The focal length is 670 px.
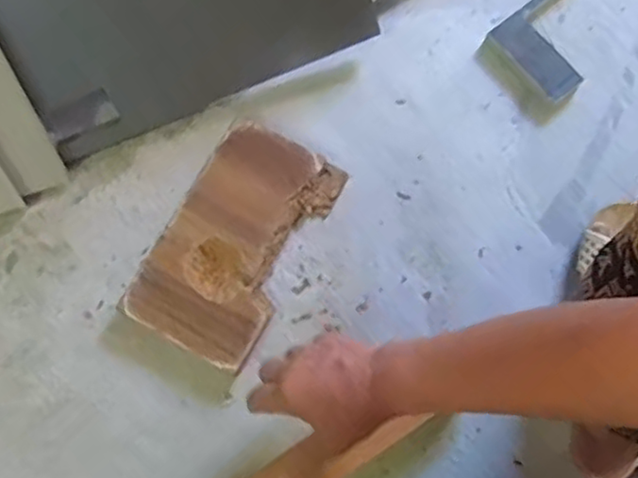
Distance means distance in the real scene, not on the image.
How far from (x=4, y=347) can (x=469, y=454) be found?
432 mm

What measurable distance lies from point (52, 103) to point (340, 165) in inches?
11.00

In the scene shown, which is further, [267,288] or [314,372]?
[267,288]

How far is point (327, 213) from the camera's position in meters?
0.650

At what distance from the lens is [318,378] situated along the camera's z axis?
474 mm

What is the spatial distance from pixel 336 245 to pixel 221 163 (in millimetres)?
137

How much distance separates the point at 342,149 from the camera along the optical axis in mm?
665

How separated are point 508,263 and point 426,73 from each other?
213mm

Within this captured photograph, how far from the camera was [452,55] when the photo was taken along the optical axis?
0.693 metres

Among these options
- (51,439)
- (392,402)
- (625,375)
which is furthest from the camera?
(51,439)

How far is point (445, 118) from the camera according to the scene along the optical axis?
0.679 meters

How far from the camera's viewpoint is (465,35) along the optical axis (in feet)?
2.284

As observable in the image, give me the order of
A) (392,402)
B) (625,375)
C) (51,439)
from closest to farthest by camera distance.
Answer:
1. (625,375)
2. (392,402)
3. (51,439)

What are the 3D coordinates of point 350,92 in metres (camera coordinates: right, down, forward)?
(0.033, -0.151, 0.683)

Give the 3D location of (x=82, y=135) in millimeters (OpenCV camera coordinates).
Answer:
(-232, -102, 657)

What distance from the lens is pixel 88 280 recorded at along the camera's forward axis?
2.115 feet

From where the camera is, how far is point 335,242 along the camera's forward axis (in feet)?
2.109

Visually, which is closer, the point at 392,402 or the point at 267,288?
the point at 392,402

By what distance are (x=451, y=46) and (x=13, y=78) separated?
0.429 m

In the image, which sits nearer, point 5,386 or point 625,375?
point 625,375

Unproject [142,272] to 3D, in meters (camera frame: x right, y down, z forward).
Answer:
(-0.162, 0.031, 0.620)

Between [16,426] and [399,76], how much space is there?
1.624ft

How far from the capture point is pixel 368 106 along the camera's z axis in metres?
0.680
